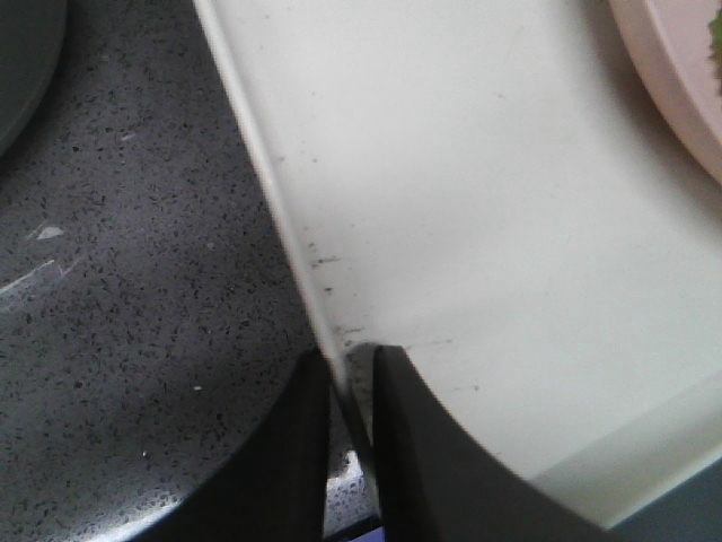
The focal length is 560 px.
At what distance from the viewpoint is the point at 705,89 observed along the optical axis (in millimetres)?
148

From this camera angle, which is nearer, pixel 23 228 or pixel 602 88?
pixel 602 88

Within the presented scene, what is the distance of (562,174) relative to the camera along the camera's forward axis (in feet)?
0.488

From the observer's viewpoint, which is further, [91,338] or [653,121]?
[91,338]

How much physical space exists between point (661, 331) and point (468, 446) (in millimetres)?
102

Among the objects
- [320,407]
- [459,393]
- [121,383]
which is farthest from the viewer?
[121,383]

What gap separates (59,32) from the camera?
0.245 metres

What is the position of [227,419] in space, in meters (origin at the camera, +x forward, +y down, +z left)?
(0.241, 0.076, 0.052)

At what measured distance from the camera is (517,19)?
147 mm

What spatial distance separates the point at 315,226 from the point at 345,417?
0.148 ft

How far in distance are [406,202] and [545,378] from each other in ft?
0.192

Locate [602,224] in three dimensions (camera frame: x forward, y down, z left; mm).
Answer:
(151, -6, -70)

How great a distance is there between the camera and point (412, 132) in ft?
0.454

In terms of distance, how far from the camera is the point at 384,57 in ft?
0.451

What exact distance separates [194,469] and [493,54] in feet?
0.651

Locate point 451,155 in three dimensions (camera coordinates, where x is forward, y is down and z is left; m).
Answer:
(0.141, -0.023, -0.027)

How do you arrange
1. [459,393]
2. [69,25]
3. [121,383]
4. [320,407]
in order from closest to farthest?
[320,407]
[459,393]
[121,383]
[69,25]

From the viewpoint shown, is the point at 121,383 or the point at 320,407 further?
the point at 121,383

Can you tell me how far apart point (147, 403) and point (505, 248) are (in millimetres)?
171

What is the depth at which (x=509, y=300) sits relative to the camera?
0.142 metres

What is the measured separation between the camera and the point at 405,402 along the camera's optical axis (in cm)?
9.1

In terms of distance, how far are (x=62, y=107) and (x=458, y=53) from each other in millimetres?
199

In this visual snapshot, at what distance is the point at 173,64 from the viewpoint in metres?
0.274
